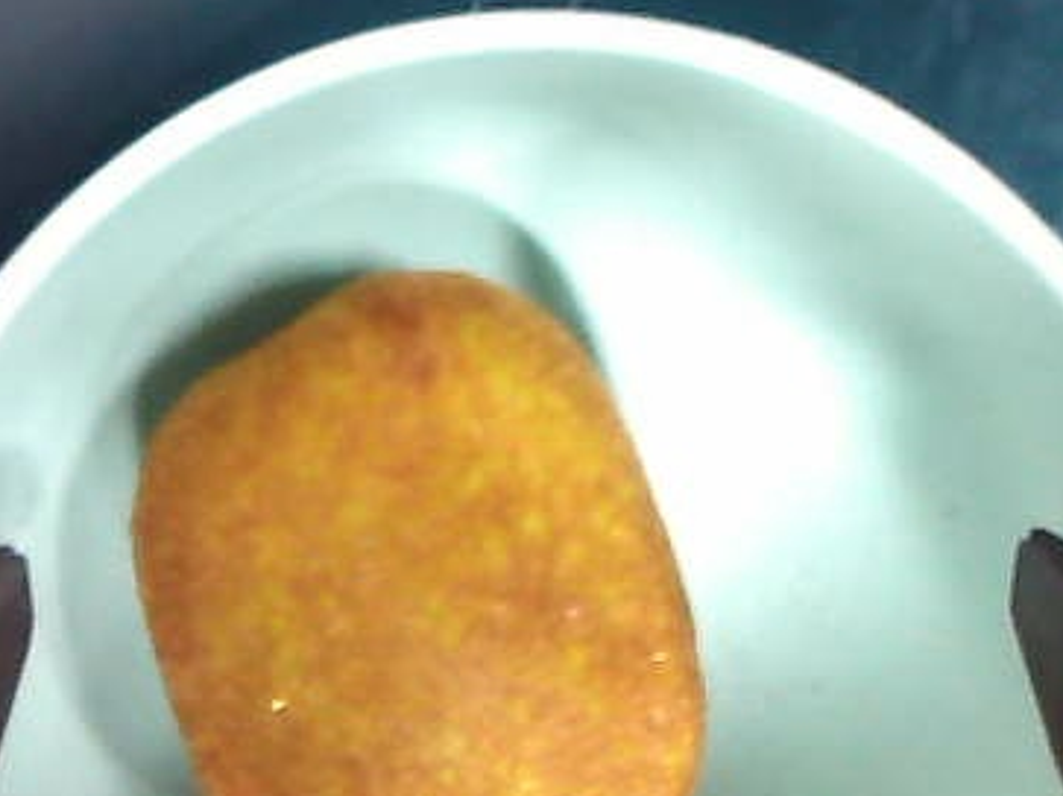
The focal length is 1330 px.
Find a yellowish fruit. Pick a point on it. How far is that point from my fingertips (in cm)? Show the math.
Where the fingertips would meet: pixel (539, 574), depth: about 12.3 cm
Yellowish fruit: pixel (423, 616), depth: about 12.9 cm
Forward = object depth - fingertip depth = 12.9 - 12.3 = 0.6 cm
Right of the fingertips: about -1.1 cm
Down from the fingertips: about 0.5 cm
Straight-line distance = sqrt(forward^2 + right^2 + down^2) = sqrt(0.6^2 + (-1.1)^2 + 0.5^2) = 1.3 cm
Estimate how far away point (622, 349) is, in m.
0.172
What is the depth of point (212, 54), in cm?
17.6
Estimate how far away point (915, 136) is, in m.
0.121
